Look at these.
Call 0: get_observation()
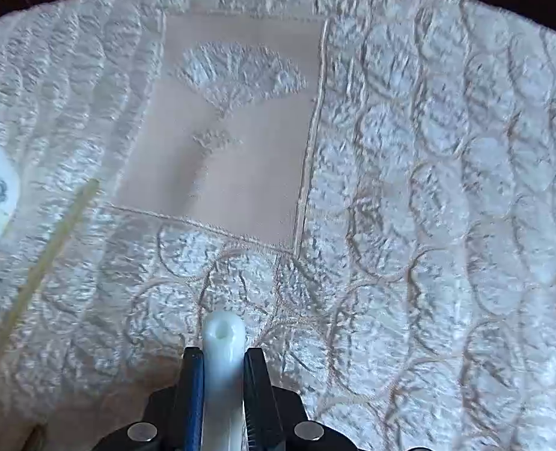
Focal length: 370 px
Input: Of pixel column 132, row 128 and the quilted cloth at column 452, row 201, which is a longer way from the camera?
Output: Between pixel column 132, row 128 and the quilted cloth at column 452, row 201, the more distant from the lens is pixel column 132, row 128.
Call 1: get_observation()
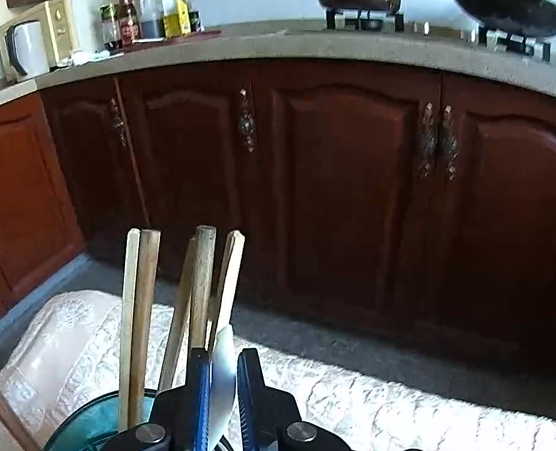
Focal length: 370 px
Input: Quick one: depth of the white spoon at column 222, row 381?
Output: The depth of the white spoon at column 222, row 381 is 0.111m.
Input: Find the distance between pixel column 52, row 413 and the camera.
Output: The depth of pixel column 52, row 413 is 0.261m.
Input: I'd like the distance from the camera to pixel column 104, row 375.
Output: The picture puts pixel column 104, row 375 at a depth of 0.292m.
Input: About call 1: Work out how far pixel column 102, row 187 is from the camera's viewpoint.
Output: Pixel column 102, row 187 sits 1.128m from the camera.
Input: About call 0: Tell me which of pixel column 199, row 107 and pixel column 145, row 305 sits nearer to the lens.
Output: Of pixel column 145, row 305 and pixel column 199, row 107, the one nearer the lens is pixel column 145, row 305.
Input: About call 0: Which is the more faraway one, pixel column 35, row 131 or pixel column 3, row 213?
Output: Checking pixel column 35, row 131 against pixel column 3, row 213, the farther from the camera turns out to be pixel column 35, row 131.
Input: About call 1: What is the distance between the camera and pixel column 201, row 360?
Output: Pixel column 201, row 360 sits 0.106m from the camera.
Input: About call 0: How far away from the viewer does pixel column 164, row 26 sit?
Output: Pixel column 164, row 26 has a depth from the camera of 0.201m.
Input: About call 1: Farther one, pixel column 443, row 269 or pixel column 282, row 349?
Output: Of the two, pixel column 443, row 269 and pixel column 282, row 349, the farther is pixel column 282, row 349.
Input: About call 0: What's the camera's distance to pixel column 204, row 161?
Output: The z-distance from the camera to pixel column 204, row 161 is 0.180m.
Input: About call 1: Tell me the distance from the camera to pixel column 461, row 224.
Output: The depth of pixel column 461, row 224 is 0.740m.
